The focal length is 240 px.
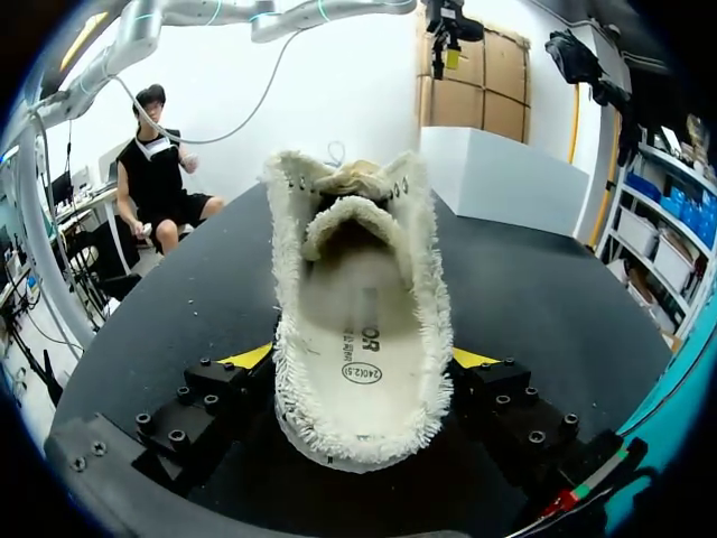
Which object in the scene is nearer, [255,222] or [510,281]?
[510,281]

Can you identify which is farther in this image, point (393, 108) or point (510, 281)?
point (393, 108)

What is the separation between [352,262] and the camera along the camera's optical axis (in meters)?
0.151

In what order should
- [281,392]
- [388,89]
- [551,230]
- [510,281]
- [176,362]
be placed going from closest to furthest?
[281,392] < [176,362] < [510,281] < [551,230] < [388,89]

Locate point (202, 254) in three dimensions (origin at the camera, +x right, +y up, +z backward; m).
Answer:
(-0.168, 0.011, -0.214)

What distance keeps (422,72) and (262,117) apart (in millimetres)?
1070

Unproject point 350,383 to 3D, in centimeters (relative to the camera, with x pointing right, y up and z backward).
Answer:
(-0.4, -4.9, -8.9)

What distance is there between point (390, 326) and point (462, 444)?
0.075 metres

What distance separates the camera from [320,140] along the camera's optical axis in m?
1.366

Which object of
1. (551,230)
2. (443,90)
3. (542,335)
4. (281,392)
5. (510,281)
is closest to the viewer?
(281,392)

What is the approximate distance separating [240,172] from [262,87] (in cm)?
63.4

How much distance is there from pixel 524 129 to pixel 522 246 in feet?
4.987

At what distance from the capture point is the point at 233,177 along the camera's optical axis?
4.873 feet

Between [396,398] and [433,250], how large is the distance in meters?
0.063

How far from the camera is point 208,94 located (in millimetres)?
1132

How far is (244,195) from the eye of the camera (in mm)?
397

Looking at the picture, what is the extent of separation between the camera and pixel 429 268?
95mm

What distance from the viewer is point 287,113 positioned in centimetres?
126.9

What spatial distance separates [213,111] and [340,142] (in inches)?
39.73

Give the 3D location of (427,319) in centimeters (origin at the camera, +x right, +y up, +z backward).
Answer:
(2.7, -2.1, -8.7)

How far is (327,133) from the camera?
1.342 meters

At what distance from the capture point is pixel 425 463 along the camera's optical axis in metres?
0.076

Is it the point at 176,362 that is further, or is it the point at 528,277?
the point at 528,277
